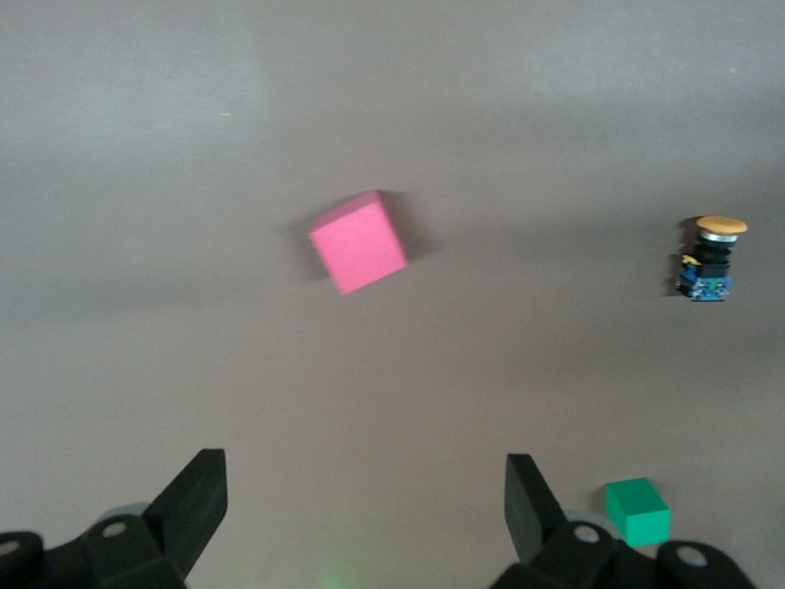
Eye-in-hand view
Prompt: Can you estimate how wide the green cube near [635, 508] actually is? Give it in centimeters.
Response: 6.8cm

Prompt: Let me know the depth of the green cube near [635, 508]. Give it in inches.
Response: 20.9in

